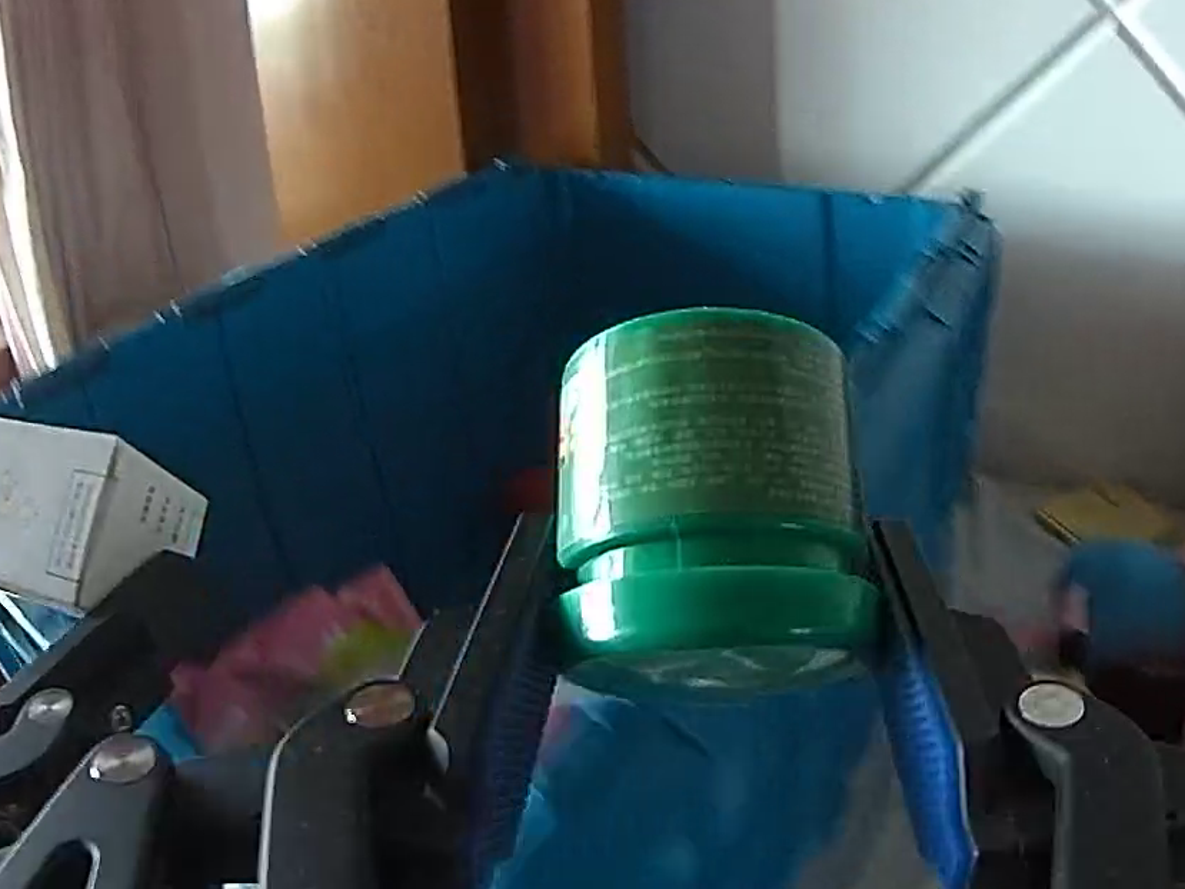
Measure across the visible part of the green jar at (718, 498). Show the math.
Physical size ≈ 3.8 cm
Endpoints: (553, 513), (856, 486)
Size in the image = sqrt((856 - 553)^2 + (513 - 486)^2) = 304 px
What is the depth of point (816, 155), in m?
0.788
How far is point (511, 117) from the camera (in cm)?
78.8
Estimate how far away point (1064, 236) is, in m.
0.714
